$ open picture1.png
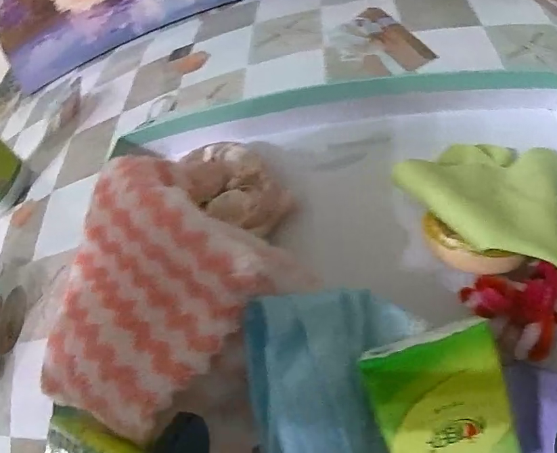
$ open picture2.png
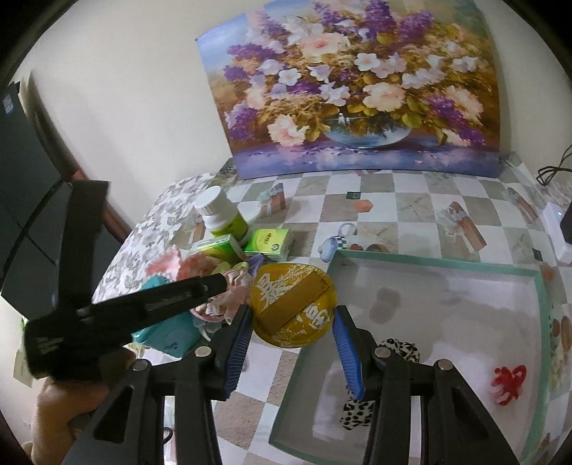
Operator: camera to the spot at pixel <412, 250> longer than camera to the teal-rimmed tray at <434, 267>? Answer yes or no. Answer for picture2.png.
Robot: yes
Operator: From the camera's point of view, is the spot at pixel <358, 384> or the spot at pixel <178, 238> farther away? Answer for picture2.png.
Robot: spot at pixel <178, 238>
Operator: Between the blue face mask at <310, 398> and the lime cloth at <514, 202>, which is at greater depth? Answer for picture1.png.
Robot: lime cloth
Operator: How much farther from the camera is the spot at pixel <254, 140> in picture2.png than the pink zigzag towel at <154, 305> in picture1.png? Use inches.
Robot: 10.6
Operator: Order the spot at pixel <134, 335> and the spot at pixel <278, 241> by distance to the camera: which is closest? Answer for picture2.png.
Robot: spot at pixel <134, 335>
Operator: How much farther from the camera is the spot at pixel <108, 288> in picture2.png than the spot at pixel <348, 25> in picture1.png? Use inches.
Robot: 5.2
